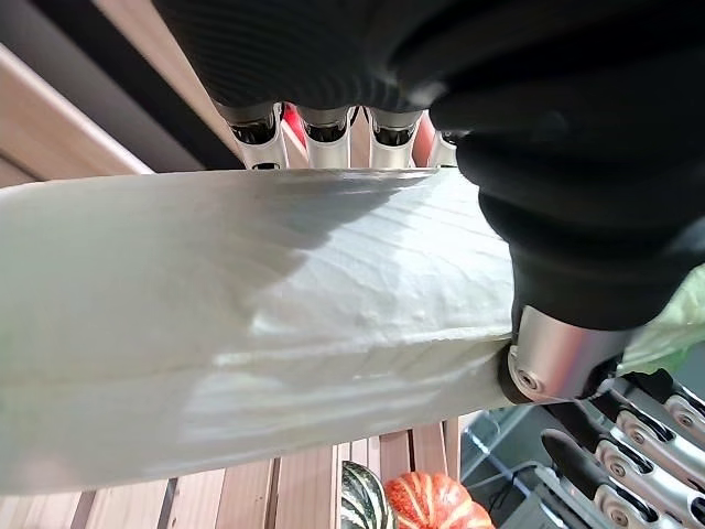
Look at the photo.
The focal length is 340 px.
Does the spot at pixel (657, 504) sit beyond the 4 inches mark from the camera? yes
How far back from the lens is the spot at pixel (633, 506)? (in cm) 15.5 centimeters
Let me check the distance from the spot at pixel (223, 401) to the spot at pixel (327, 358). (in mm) 27 millimeters
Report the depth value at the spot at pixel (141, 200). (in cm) 9.7 centimeters
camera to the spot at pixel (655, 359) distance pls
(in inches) 5.4 inches
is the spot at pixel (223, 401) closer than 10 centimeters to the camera yes
